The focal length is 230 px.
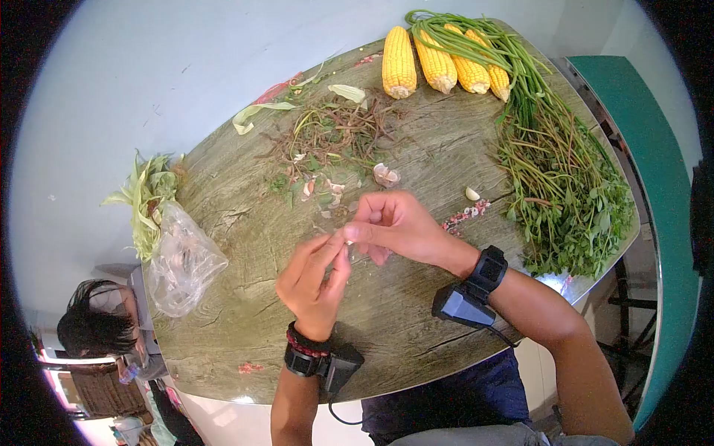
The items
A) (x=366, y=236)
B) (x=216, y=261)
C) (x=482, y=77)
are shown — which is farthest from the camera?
(x=216, y=261)

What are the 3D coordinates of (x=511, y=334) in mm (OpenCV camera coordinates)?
(201, 154, 225)

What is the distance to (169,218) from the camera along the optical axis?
1.123 feet

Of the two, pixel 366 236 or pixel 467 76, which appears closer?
pixel 366 236

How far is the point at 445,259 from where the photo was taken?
0.228 m

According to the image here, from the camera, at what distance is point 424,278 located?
0.279 meters

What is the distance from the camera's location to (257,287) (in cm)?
33.1

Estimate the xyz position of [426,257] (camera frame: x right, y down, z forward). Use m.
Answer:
(0.070, 0.041, 0.229)

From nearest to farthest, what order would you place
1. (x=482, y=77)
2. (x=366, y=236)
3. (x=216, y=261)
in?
(x=366, y=236) < (x=482, y=77) < (x=216, y=261)

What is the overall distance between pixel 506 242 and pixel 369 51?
42.6 cm

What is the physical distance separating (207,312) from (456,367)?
0.442 metres

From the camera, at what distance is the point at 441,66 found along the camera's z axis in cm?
27.3

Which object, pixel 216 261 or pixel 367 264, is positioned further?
pixel 216 261

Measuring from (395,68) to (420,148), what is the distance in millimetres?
133

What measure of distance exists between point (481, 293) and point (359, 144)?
10.25 inches

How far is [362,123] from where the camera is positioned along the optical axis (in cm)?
32.2

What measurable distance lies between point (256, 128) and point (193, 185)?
205mm

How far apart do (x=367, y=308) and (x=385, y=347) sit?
0.061 meters

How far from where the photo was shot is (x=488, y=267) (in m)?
0.211

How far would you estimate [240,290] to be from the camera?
1.115 feet

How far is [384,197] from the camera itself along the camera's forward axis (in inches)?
9.64

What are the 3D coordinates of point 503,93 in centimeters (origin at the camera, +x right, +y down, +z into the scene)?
(22.6, -19.5, 26.6)
